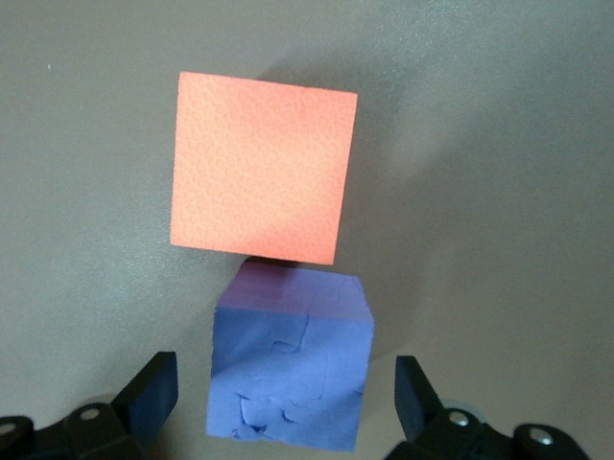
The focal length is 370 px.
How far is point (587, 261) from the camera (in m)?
0.194
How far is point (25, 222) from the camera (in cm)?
19.8
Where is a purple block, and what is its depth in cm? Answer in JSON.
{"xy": [288, 369], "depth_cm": 14.5}
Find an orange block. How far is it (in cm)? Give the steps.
Location: (260, 177)
Edge pixels: (246, 254), (269, 82)
Apparent size = sqrt((269 - 246)^2 + (254 - 82)^2) = 174 px
Physical size: about 6.0 cm
Distance from the camera = focal length * physical size / apparent size = 370 * 6.0 / 174 = 12.8 cm
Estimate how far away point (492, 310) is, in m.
0.201
